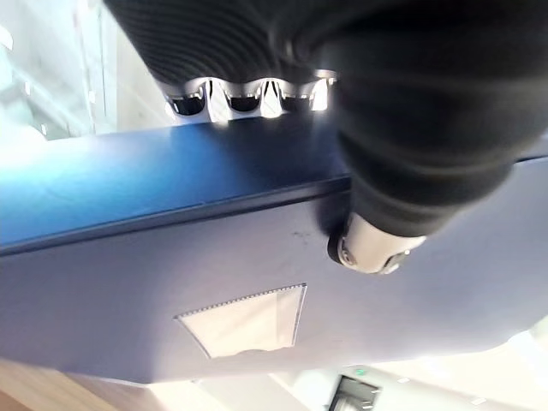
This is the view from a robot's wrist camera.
Using depth, how far is the surface at x=173, y=234 from the surface at x=283, y=14? -> 0.071m or so.
I'd like to know which is nearer the camera: the surface at x=54, y=322 or the surface at x=280, y=226. -> Closer: the surface at x=280, y=226
closer one? the surface at x=283, y=14 / the surface at x=244, y=65 -> The surface at x=283, y=14 is nearer.
Depth check: is the surface at x=517, y=140 in front of the surface at x=173, y=234 from the camera's point of view? True or false? -> true
Along the viewing direction, how far away is the surface at x=186, y=25? -> Roughly 0.062m.
Based on this photo, what's the distance between the surface at x=244, y=65 and the surface at x=280, y=226? -> They're about 0.052m apart.
Judging from the image, how far is the surface at x=517, y=140 from the surface at x=186, y=25? -> Around 0.075m, point to point.
